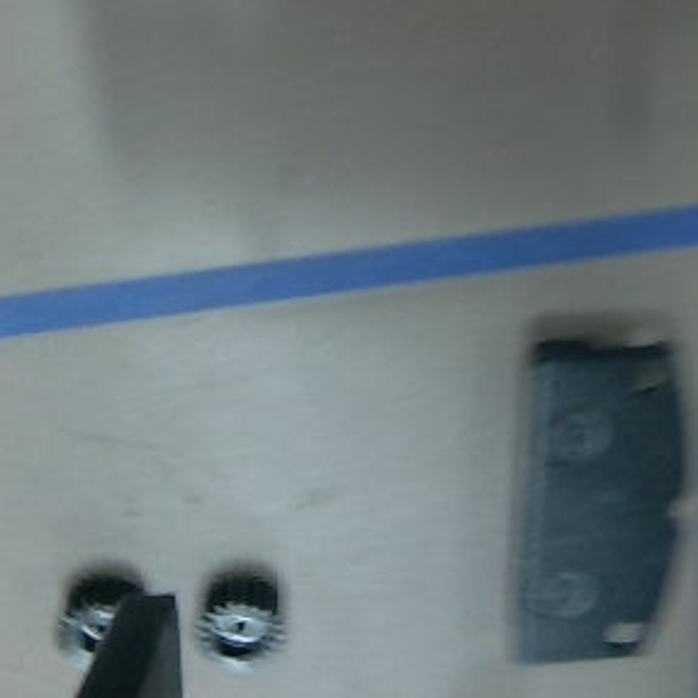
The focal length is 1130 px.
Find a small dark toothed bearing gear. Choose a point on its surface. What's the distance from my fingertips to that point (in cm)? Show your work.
Where the fingertips would meet: at (463, 630), depth ≈ 16.0 cm
Small dark toothed bearing gear: at (241, 611), depth ≈ 27.8 cm
Forward = object depth − fingertip depth = 27.8 − 16.0 = 11.8 cm
Right of the fingertips ≈ -4.5 cm
Down from the fingertips ≈ 3.7 cm
Straight-line distance = √(forward² + right² + down²) = √(11.8² + (-4.5)² + 3.7²) = 13.2 cm
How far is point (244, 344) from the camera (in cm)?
26.0
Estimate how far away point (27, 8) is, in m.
0.229
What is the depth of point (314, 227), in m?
0.251
